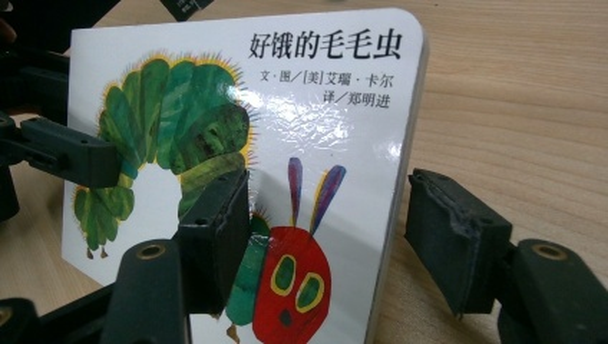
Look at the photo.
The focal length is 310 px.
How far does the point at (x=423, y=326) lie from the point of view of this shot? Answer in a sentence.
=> Relative to the camera, the point at (x=423, y=326) sits at a depth of 10.8 centimetres.
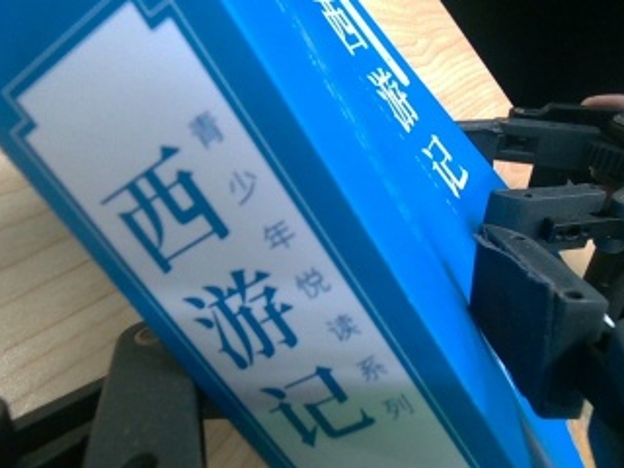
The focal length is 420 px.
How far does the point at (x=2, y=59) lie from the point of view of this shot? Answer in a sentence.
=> Relative to the camera, the point at (x=2, y=59) sits at a depth of 4.8 centimetres.
